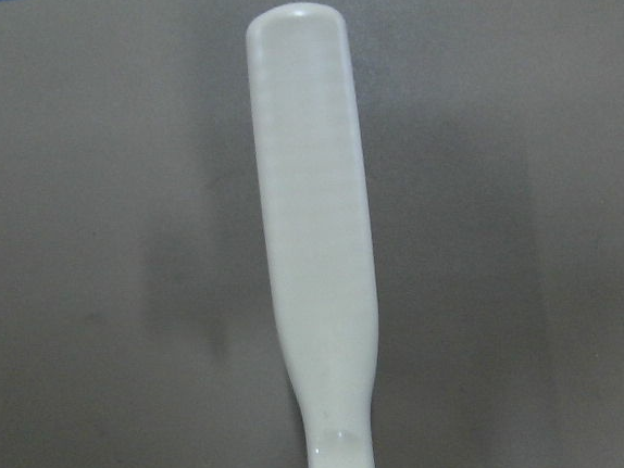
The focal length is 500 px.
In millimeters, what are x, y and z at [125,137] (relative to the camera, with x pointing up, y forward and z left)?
(49, 252, 94)

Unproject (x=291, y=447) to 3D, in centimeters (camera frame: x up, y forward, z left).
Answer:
(-10.3, 24.1, 1.0)

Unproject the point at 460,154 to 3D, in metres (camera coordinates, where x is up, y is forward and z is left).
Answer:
(0.038, 0.240, -0.070)

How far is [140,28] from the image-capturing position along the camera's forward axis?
0.25 metres

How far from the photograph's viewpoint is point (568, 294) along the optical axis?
234 millimetres

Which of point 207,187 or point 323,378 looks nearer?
point 323,378

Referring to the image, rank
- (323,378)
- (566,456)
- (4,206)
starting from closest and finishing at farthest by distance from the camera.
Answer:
(323,378) < (566,456) < (4,206)

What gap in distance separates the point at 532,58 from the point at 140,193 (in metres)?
0.20

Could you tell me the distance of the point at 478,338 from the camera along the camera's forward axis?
0.775 feet

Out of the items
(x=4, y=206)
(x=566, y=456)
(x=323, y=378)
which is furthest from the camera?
(x=4, y=206)

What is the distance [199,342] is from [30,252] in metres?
0.10

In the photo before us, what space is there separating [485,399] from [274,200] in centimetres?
13.8

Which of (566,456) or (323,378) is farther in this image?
(566,456)

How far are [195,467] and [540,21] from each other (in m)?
0.27

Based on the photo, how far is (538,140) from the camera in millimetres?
237

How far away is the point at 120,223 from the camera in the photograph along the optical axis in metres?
0.25

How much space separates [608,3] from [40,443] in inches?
13.72

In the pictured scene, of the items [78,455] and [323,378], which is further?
[78,455]

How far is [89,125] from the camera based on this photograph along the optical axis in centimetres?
25.3

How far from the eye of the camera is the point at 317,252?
0.612ft

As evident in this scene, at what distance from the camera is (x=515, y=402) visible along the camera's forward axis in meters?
0.23

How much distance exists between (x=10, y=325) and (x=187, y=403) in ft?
0.33

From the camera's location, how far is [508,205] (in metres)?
0.24
